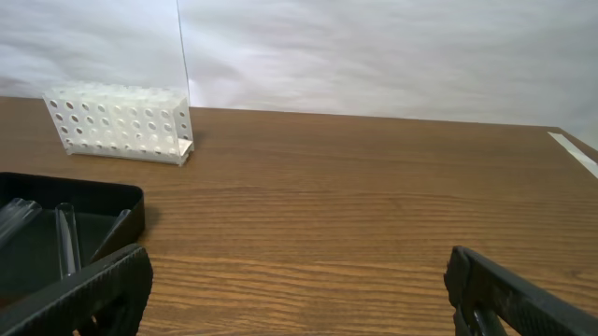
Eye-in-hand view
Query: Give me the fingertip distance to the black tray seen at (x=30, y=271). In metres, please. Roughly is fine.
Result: 0.31 metres
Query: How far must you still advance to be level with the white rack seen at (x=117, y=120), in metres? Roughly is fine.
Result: 0.33 metres
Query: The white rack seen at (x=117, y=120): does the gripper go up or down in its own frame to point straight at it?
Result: down
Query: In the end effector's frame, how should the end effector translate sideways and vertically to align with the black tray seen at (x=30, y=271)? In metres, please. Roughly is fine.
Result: left 0.25 metres; down 0.14 metres
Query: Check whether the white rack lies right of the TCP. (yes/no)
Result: no
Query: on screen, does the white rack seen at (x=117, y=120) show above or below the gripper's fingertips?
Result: above
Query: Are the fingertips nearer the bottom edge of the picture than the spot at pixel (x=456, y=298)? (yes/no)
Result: no
